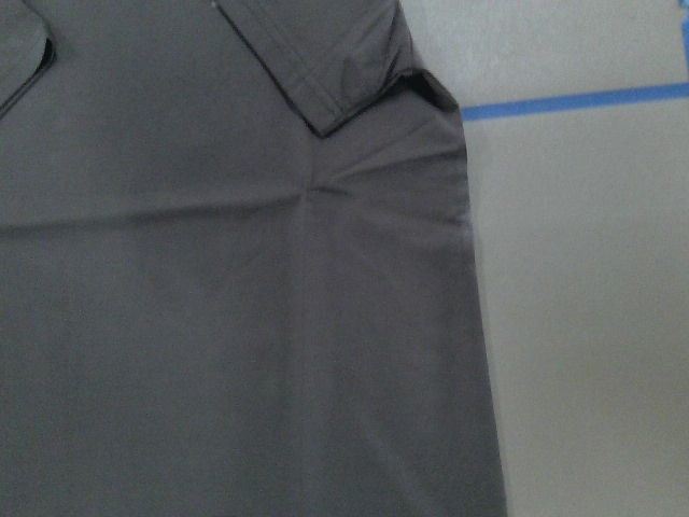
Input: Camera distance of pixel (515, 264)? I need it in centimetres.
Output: Roughly 32 cm.
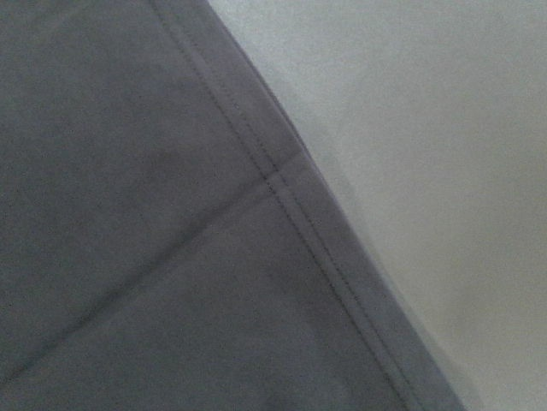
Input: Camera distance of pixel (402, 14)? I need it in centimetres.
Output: Roughly 18 cm.
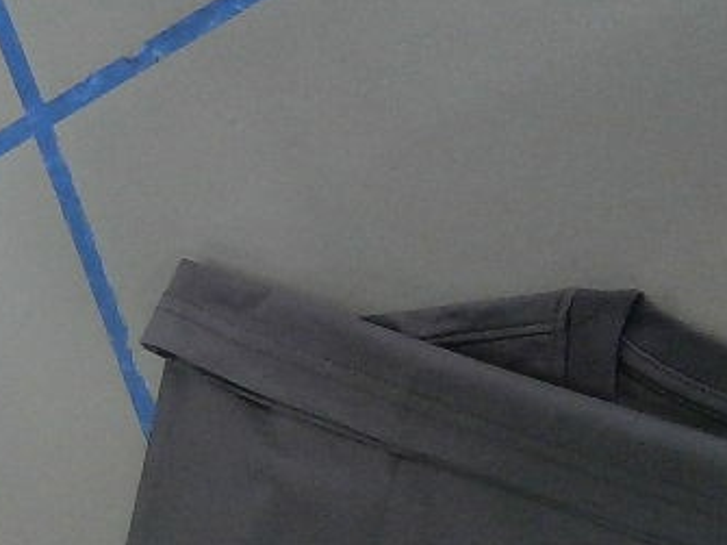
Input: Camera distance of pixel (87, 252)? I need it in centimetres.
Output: Roughly 40 cm.
